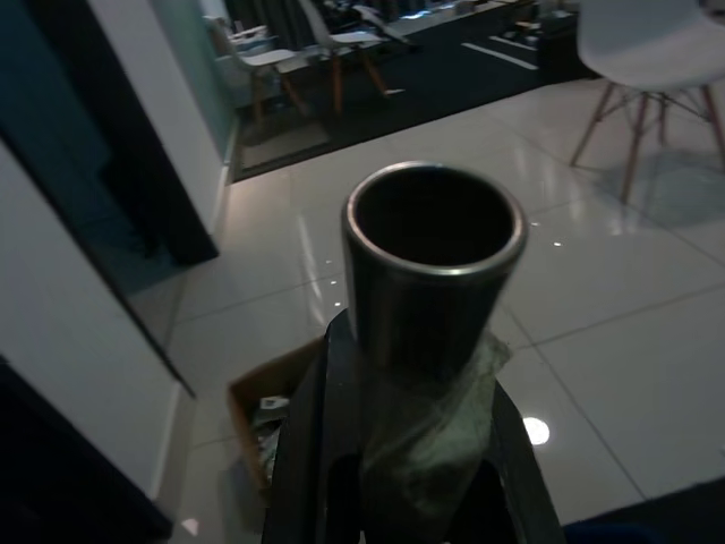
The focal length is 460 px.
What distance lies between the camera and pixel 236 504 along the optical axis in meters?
0.992

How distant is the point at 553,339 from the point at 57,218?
3.785ft

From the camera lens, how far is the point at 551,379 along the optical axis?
1036 mm

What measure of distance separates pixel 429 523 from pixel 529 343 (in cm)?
114.4

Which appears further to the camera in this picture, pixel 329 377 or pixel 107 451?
pixel 107 451

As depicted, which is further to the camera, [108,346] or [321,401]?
[108,346]

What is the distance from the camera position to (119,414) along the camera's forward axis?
95.1cm

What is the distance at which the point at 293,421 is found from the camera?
0.074m

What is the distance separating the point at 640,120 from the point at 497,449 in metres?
1.640

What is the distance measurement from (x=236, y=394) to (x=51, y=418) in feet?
1.185

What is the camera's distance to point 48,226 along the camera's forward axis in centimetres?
91.3

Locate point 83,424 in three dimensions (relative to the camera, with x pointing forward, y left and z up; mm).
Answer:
(852, 526, -282)

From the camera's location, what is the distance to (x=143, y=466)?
96.8cm

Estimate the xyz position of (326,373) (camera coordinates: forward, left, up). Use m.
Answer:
(0.074, 0.006, -0.016)

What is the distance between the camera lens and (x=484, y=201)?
64 millimetres

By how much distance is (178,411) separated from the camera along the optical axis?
116.1 cm

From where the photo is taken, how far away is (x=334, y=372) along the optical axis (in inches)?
2.88

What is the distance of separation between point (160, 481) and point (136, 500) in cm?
8.9

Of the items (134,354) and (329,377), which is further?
(134,354)

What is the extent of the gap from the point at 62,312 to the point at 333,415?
3.305 ft

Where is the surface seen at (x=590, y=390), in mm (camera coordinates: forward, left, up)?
(987, -501, -252)
